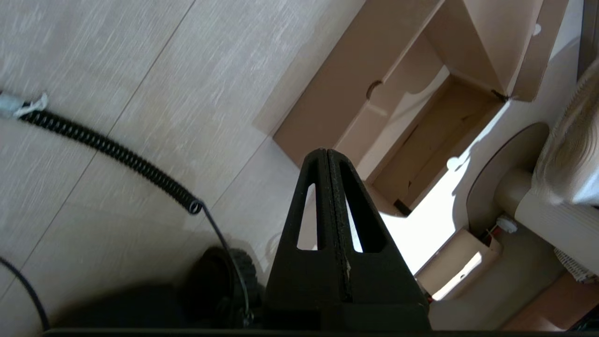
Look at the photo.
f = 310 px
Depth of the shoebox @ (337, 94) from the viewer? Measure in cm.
39.6
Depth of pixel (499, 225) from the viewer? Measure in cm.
117.1
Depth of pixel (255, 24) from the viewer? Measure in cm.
34.2
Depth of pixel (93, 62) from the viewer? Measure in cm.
28.3
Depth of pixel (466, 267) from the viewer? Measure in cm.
104.5
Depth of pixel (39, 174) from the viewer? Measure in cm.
31.7
